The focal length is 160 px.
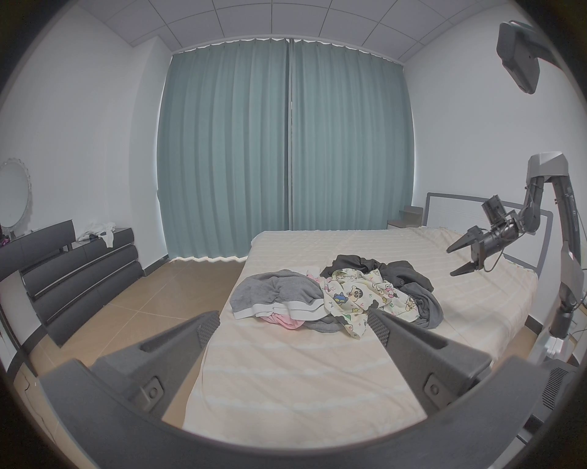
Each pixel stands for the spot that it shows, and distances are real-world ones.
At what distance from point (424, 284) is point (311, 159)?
1.586 metres

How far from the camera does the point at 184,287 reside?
1.232 m

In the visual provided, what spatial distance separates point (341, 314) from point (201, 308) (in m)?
1.064

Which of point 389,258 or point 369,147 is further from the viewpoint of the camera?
point 369,147

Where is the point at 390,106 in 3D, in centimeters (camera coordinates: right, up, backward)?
(128.7, 169.4, -152.2)

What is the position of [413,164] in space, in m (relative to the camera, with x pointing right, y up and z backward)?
(1.666, 0.969, -1.742)

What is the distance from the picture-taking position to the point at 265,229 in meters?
1.813

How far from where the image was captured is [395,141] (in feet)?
5.457

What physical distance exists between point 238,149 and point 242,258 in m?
1.277

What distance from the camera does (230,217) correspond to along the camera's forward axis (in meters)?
1.752

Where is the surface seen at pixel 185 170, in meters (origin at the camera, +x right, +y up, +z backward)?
(-1.233, 0.735, -1.524)

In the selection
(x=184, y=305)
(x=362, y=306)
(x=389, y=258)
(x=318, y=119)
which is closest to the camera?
(x=362, y=306)

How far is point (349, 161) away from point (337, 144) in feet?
0.800

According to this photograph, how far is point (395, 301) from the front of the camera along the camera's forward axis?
424 mm

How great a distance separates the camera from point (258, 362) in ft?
0.948

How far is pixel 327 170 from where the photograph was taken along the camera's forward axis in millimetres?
1698

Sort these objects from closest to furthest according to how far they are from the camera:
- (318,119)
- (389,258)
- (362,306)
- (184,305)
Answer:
(362,306)
(389,258)
(184,305)
(318,119)

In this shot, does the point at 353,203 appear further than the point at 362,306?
Yes

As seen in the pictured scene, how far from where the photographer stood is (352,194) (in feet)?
5.899

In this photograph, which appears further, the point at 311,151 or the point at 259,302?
the point at 311,151

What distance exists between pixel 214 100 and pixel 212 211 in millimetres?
1313

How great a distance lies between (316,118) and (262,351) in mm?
2019

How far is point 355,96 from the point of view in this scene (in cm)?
147.4
